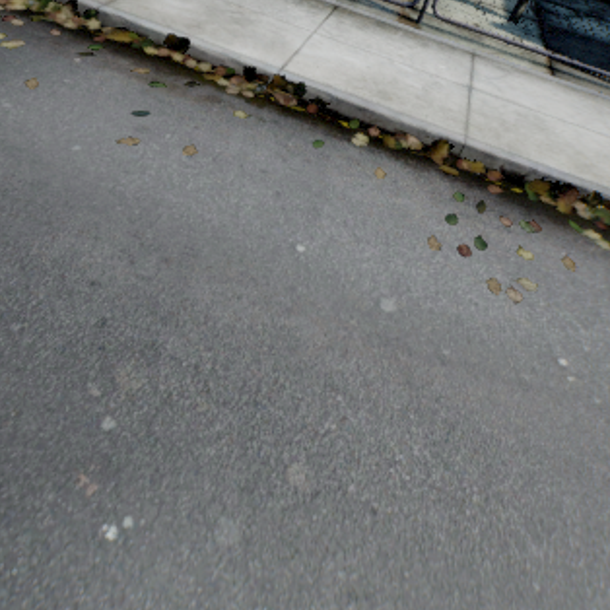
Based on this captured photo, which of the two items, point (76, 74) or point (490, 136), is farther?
point (490, 136)

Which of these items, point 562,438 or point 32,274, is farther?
point 562,438

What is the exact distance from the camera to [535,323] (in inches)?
171

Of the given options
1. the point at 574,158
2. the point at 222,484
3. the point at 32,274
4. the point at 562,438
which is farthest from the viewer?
the point at 574,158

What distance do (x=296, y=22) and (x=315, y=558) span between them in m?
5.99

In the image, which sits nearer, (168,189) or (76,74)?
(168,189)

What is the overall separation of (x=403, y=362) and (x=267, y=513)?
1.29 metres

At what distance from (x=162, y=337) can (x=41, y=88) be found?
274cm

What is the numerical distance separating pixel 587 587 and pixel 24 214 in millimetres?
3480

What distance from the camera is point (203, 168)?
14.9 ft

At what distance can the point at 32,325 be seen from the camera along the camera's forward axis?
10.1ft

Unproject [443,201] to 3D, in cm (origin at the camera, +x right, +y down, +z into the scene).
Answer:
(114, -89, 519)

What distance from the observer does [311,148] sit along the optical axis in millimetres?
5215

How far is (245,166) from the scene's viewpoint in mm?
4719

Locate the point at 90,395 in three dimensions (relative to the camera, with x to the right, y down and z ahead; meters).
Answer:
(-1.01, 0.41, 2.92)

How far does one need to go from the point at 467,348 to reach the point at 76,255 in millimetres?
2407

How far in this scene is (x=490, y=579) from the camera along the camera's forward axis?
292 centimetres

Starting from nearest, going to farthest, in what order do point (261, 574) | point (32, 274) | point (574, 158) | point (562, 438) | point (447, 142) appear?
point (261, 574), point (32, 274), point (562, 438), point (447, 142), point (574, 158)

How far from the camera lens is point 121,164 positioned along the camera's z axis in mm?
4272

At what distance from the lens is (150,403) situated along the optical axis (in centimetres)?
299

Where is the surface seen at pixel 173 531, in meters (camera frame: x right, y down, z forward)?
(-0.54, 0.89, 2.62)

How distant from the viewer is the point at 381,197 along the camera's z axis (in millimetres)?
4958

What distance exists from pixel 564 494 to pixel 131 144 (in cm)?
351
